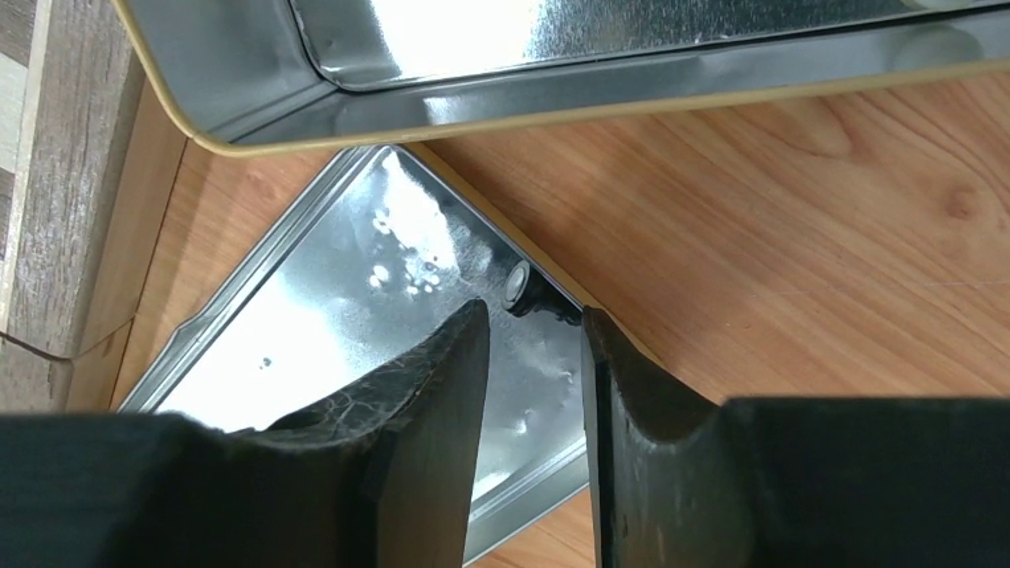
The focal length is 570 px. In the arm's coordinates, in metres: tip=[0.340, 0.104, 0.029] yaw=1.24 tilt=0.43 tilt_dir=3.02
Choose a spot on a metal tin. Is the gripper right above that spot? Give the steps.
Metal tin: at (485, 32)
Where the gripper would land: (538, 294)
Error right in the picture: about -0.010 m
Error up in the picture: about 0.069 m
Picture right, in the arm's axes = (cos(yaw), sin(yaw)) = (cos(1.24), sin(1.24)) = (0.325, 0.946)
Picture up, in the arm's axes = (-sin(yaw), cos(yaw)) = (-0.946, 0.325)
Move = error right * picture right + error up * picture up = -0.010 * (0.325, 0.946) + 0.069 * (-0.946, 0.325) = (-0.069, 0.013) m
Goal = tip + move = (0.340, 0.104) + (-0.069, 0.013) = (0.271, 0.117) m
Distance to move = sqrt((-0.069)^2 + 0.013^2) = 0.070 m
Lined up (within 0.02 m)? 0.070 >= 0.02, so no
